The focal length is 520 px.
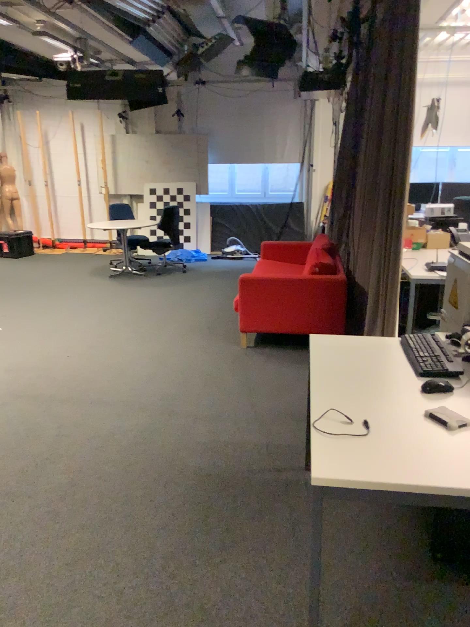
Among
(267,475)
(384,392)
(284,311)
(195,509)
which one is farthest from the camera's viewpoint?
(284,311)

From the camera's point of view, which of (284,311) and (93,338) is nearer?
(284,311)

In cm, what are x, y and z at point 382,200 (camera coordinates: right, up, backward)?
(102, 73, -358)

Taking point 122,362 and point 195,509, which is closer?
point 195,509

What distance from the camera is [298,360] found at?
420 cm

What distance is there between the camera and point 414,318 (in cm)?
421

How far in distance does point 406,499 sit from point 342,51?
2981 millimetres

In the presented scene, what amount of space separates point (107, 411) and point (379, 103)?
2.73 meters

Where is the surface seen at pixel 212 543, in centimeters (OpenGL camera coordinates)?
(-9, -98, -215)

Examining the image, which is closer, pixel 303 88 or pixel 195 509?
pixel 195 509

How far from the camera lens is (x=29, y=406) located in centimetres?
339

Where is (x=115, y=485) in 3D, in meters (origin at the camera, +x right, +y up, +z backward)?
(-0.58, -0.87, -2.55)

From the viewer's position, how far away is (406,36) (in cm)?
323

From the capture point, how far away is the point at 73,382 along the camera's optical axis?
148 inches

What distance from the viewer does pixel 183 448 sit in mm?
2885

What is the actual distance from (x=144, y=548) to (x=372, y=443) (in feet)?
3.73

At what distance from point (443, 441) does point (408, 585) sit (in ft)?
2.51

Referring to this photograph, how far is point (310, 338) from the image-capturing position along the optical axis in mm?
2453

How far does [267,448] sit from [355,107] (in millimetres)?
2466

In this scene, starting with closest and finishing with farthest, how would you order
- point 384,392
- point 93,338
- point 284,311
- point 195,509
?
1. point 384,392
2. point 195,509
3. point 284,311
4. point 93,338

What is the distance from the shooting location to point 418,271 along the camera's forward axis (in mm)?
3904

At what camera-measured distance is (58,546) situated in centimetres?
214

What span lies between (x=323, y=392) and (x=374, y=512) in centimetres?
80
